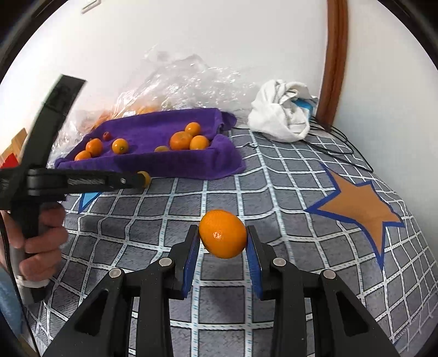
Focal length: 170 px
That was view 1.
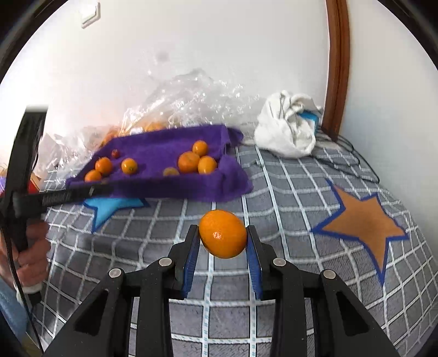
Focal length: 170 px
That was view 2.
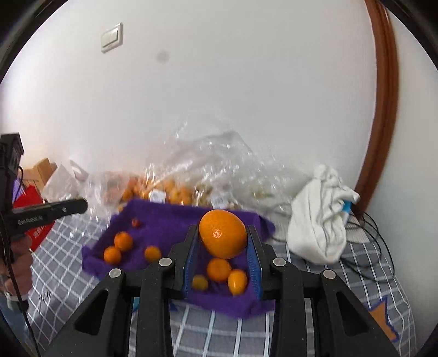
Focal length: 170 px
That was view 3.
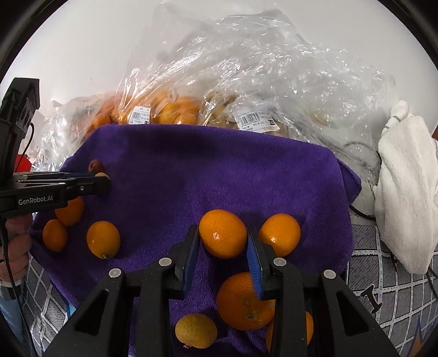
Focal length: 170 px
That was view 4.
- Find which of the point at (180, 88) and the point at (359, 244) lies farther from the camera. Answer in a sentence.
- Between the point at (359, 244) and the point at (180, 88), the one that lies farther from the camera is the point at (180, 88).
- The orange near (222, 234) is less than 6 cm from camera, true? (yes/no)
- no
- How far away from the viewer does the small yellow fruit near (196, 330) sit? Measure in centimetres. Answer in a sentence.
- The small yellow fruit near (196, 330) is at a depth of 7.5 cm.
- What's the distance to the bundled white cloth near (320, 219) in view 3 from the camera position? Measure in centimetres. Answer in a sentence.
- Along the camera's viewing axis, the bundled white cloth near (320, 219) in view 3 is 28.5 cm out.
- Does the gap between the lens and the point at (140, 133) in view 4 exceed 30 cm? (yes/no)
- no
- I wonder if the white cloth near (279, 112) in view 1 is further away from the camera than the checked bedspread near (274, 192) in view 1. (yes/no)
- yes
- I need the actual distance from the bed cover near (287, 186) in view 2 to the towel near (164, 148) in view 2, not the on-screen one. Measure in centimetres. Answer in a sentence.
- Going straight from the bed cover near (287, 186) in view 2 to the towel near (164, 148) in view 2 covers 29.0 cm.
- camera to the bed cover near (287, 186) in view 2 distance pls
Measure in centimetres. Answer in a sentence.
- The bed cover near (287, 186) in view 2 has a depth from the camera of 25.3 cm.
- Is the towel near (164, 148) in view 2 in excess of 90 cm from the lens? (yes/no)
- no
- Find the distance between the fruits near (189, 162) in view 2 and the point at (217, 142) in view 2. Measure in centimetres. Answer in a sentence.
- The vector from the fruits near (189, 162) in view 2 to the point at (217, 142) in view 2 has a length of 12.0 cm.
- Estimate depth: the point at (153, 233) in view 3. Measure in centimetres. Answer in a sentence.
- The distance between the camera and the point at (153, 233) in view 3 comes out to 35.8 cm.
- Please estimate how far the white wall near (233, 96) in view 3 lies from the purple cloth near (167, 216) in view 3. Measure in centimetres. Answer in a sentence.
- The distance separating the white wall near (233, 96) in view 3 and the purple cloth near (167, 216) in view 3 is roughly 34.3 cm.
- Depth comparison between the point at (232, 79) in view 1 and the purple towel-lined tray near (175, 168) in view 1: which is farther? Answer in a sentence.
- Of the point at (232, 79) in view 1 and the purple towel-lined tray near (175, 168) in view 1, the one sitting further away is the point at (232, 79) in view 1.
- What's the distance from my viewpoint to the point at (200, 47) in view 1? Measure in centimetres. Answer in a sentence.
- The camera sees the point at (200, 47) in view 1 at a depth of 37.6 cm.
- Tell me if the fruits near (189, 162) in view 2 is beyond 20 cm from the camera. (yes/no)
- yes
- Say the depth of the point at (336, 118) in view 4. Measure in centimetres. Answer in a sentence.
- Seen from the camera, the point at (336, 118) in view 4 lies at a depth of 19.2 cm.
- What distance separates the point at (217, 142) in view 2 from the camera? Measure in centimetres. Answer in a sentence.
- The point at (217, 142) in view 2 has a depth from the camera of 37.6 cm.
